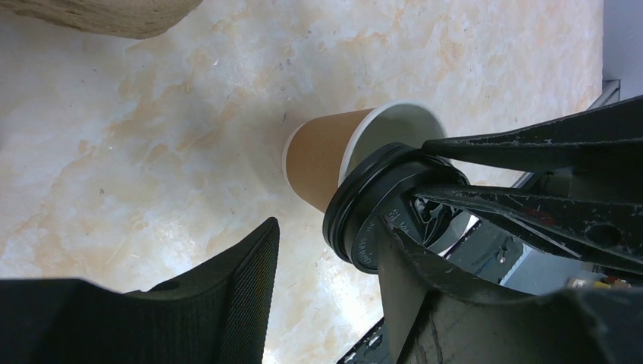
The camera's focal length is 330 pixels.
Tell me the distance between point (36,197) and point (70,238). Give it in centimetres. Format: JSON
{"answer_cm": 2.7}
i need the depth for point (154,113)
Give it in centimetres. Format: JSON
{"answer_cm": 19.0}
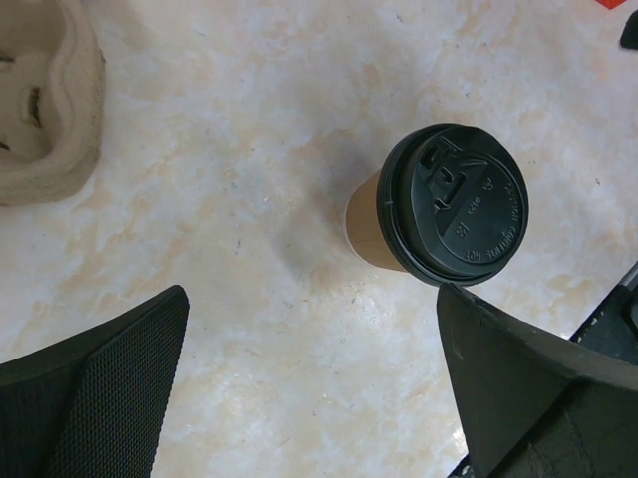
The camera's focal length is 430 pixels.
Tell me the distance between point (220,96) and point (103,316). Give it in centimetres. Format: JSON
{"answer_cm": 16.0}
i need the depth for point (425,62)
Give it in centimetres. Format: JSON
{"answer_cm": 34.7}
